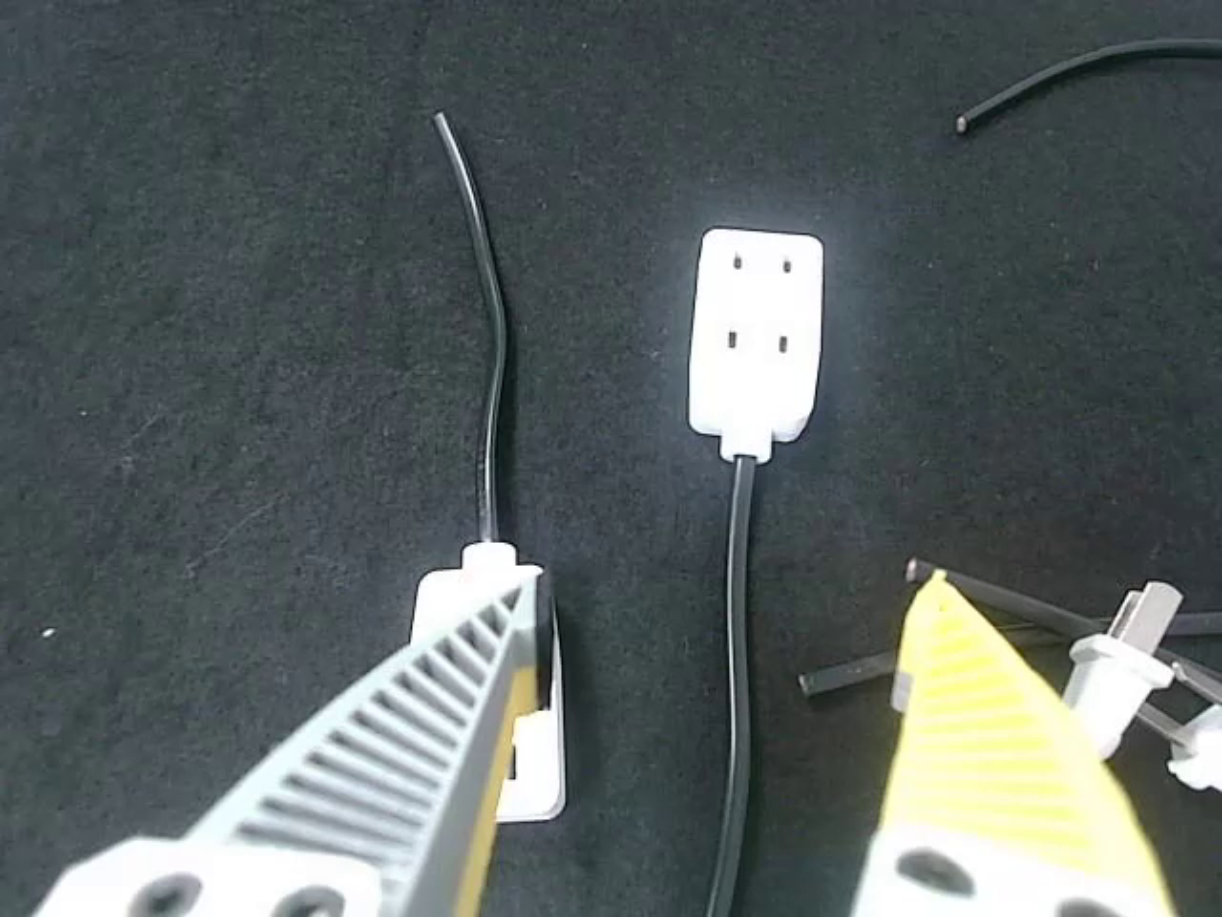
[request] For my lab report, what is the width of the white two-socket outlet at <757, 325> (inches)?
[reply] 1.1 inches
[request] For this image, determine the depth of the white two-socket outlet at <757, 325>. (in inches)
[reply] 7.9 inches
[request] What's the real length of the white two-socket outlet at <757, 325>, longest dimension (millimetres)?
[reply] 53 millimetres
